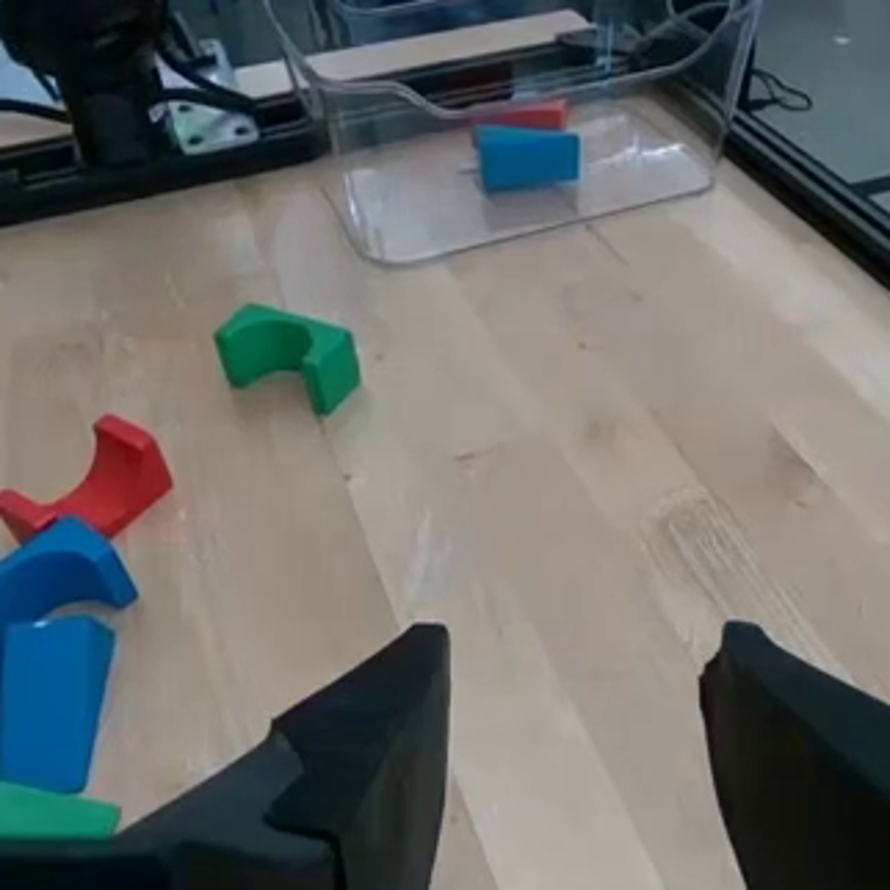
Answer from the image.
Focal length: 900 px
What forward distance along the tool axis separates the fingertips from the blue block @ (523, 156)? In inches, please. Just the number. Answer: 16.5
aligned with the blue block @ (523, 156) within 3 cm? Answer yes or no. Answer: No
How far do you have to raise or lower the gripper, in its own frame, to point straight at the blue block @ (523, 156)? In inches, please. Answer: up: 2.4
